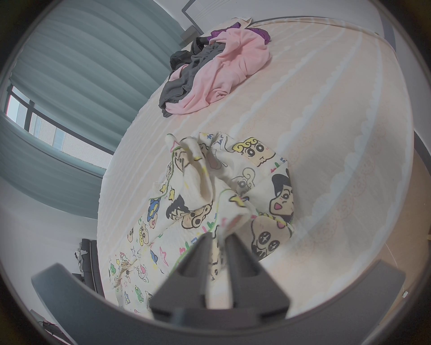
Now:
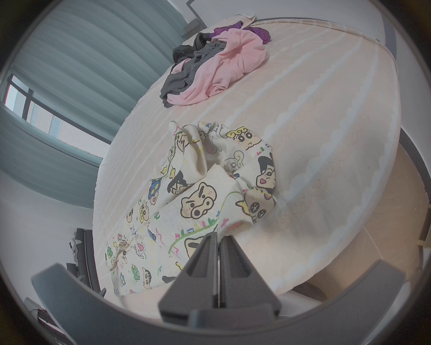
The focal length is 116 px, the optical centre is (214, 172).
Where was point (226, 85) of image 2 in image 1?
[227, 90]
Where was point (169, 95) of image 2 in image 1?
[167, 104]
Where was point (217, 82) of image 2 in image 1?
[218, 87]
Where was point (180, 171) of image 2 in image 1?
[180, 195]
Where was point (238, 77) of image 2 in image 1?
[240, 80]
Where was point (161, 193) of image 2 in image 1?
[160, 217]
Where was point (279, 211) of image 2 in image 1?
[299, 240]
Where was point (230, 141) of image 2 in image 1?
[238, 156]
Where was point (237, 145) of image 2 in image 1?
[247, 161]
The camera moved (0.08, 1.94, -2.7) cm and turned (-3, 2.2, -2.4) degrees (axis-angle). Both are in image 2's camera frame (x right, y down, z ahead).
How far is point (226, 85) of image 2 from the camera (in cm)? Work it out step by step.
In image 1: (227, 90)
Lens distortion: too large to triangulate
Estimated depth ≈ 23.1 cm
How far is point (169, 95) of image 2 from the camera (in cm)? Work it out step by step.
In image 1: (167, 104)
Lens distortion: too large to triangulate
Estimated depth ≈ 33.4 cm
